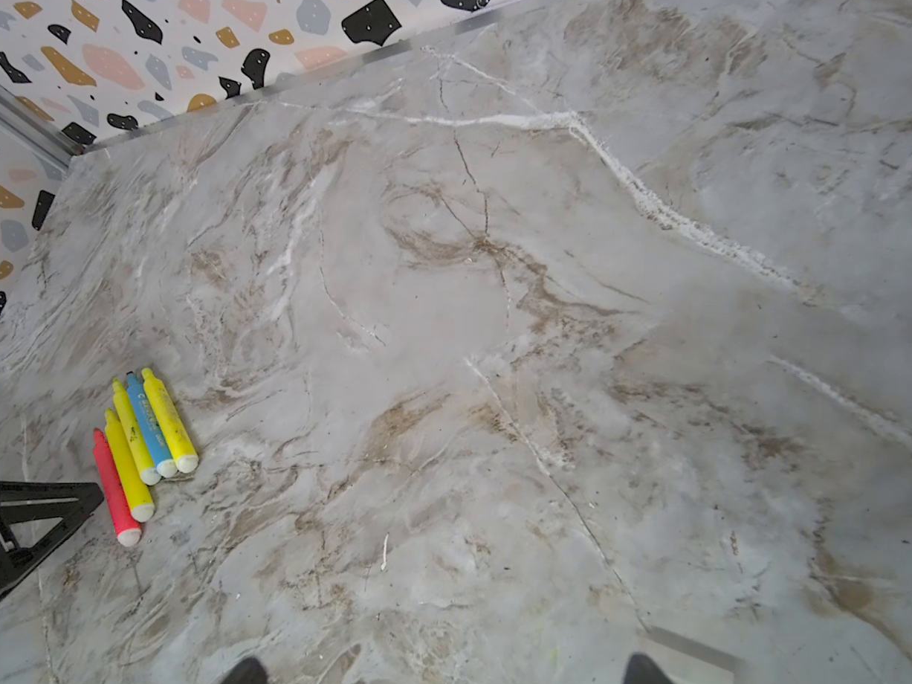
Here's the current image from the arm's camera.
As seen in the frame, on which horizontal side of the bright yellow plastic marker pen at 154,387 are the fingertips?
right
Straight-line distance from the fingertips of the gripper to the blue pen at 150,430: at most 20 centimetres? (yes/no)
No.
